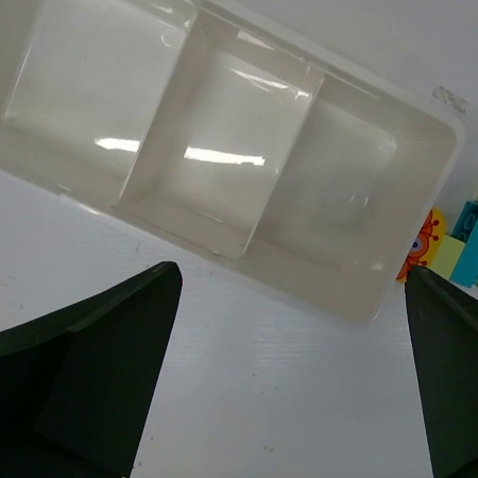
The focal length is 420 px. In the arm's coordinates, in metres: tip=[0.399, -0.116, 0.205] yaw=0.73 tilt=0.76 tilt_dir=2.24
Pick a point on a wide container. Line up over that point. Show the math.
Wide container: pixel (436, 127)
Spot straight below the gripper: (282, 219)
Gap right in the picture ≈ 0.094 m
Gap up in the picture ≈ 0.065 m
Picture right, in the arm's axes = (cos(yaw), sin(yaw)) = (cos(0.73), sin(0.73)) = (0.745, 0.667)
Picture up, in the arm's axes = (-sin(yaw), cos(yaw)) = (-0.667, 0.745)
Move = gap right · picture right + gap up · picture up = 0.094 · (0.745, 0.667) + 0.065 · (-0.667, 0.745) = (0.027, 0.111) m
New position = tip + move = (0.399, -0.116) + (0.027, 0.111) = (0.426, -0.005) m
Length of the move = √(0.027² + 0.111²) = 0.114 m
Lined up before the move (within 0.02 m)? 0.114 ≥ 0.02, so no
